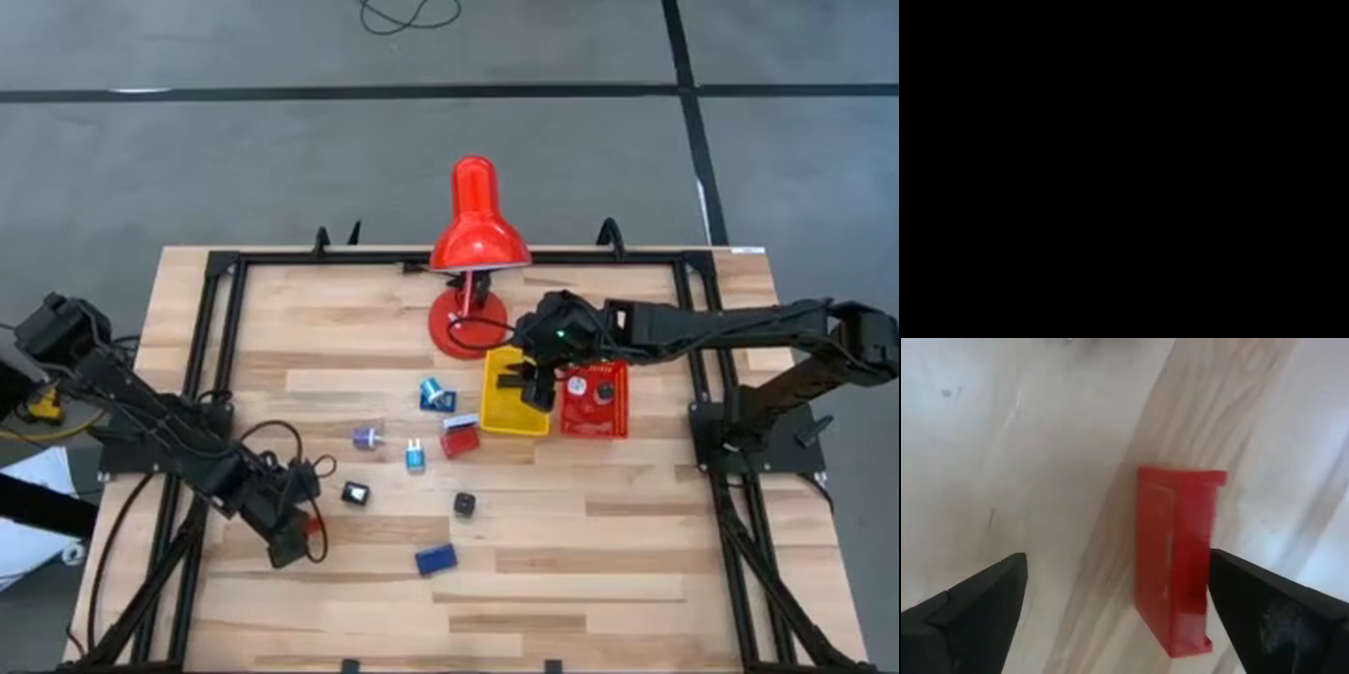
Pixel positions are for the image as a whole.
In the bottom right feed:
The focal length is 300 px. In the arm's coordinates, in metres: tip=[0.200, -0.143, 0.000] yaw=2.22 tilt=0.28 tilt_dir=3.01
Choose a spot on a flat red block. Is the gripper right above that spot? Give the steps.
Flat red block: at (1179, 558)
Going straight down, the gripper lands at: (1110, 549)
Gap right in the picture: about 0.013 m
Gap up in the picture: about 0.006 m, after correcting for the viewing angle (in raw pixels, the point is below the landing spot)
Picture right, in the arm's axes = (cos(yaw), sin(yaw)) = (cos(2.22), sin(2.22)) = (-0.605, 0.797)
Picture up, in the arm's axes = (-sin(yaw), cos(yaw)) = (-0.797, -0.605)
Move = gap right * picture right + gap up * picture up = 0.013 * (-0.605, 0.797) + 0.006 * (-0.797, -0.605) = (-0.013, 0.007) m
Target = tip + move = (0.200, -0.143) + (-0.013, 0.007) = (0.187, -0.136) m
Length of the move = sqrt((-0.013)^2 + 0.007^2) = 0.015 m
Lined up (within 0.02 m)? 0.015 < 0.02, so yes
